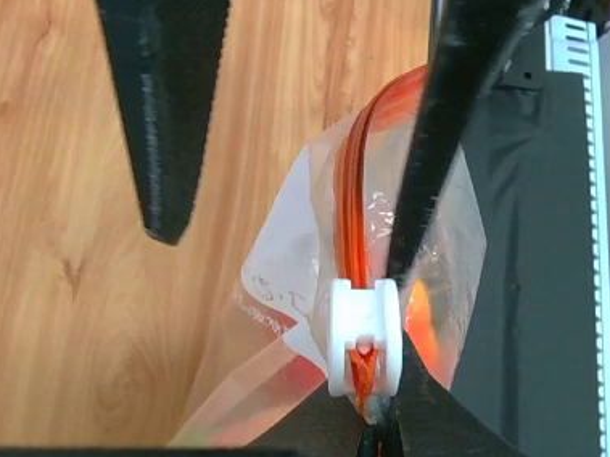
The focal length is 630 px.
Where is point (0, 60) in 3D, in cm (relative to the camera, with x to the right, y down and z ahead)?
(-18.3, -10.2, 41.1)

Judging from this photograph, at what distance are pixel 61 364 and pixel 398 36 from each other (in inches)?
12.05

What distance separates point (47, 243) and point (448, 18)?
346mm

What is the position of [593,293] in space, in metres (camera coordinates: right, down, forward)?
(0.196, 0.044, 0.405)

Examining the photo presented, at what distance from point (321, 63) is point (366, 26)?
0.152 ft

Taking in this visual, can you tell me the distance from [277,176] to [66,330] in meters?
0.153

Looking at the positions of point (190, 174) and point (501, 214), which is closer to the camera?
point (190, 174)

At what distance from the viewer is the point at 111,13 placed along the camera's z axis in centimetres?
8.6

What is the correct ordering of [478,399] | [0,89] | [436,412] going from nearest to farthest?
1. [436,412]
2. [478,399]
3. [0,89]

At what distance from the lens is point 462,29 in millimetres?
78

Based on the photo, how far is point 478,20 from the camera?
7.7 centimetres

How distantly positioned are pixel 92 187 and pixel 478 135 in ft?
0.829

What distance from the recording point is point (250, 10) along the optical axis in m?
0.443

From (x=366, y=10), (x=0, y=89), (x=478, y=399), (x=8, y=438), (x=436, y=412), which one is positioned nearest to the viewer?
(x=436, y=412)

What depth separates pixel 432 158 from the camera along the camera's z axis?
8.9 cm

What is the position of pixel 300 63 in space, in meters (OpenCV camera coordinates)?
(-0.002, -0.112, 0.435)

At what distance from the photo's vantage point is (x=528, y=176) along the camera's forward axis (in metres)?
0.426

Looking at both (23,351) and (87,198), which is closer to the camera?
(23,351)

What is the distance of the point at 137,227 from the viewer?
1.278 feet

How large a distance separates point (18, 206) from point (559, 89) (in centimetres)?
36.8

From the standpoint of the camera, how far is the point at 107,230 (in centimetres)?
38.7

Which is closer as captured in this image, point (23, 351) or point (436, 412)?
point (436, 412)

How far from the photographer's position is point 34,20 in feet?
1.383
